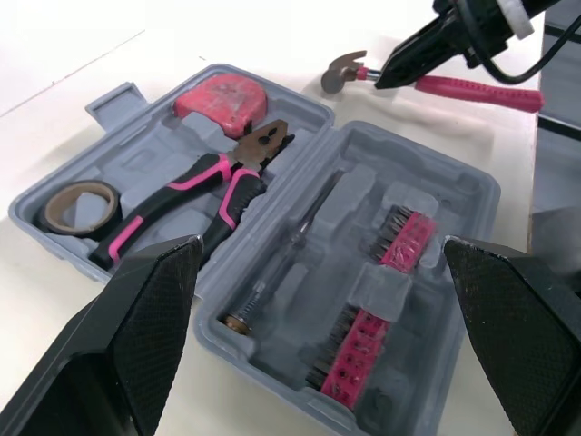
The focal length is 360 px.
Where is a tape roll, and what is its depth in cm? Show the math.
Location: (51, 222)
Edges: (46, 201), (122, 215)
Size in the image = sqrt((122 - 46)**2 + (215 - 201)**2) = 77 px
Physical size ~ 4.5 cm
Depth = focal length * physical size / size in the image = 360 * 4.5 / 77 = 21.0 cm
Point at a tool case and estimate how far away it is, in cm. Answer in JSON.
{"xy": [148, 145], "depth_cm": 25.1}
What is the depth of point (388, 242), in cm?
21.5
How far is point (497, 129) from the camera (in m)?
0.318
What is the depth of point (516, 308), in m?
0.071
